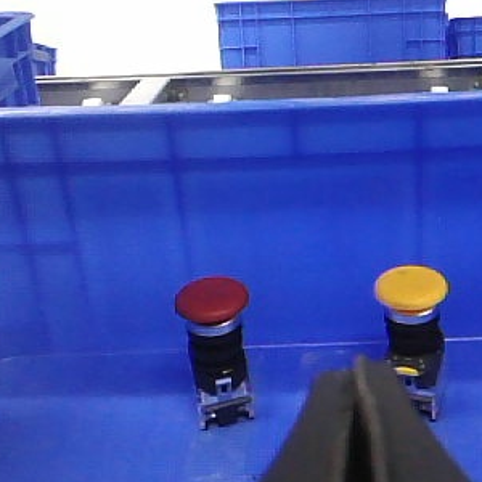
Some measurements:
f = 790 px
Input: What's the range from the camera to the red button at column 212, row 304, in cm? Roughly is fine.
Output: ~41 cm
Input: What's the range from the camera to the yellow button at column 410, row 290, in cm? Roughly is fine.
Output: ~41 cm
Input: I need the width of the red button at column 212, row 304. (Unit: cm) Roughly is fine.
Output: ~4 cm
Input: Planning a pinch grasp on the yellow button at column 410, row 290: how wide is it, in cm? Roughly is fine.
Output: ~4 cm
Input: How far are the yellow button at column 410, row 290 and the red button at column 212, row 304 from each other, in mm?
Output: ~103 mm
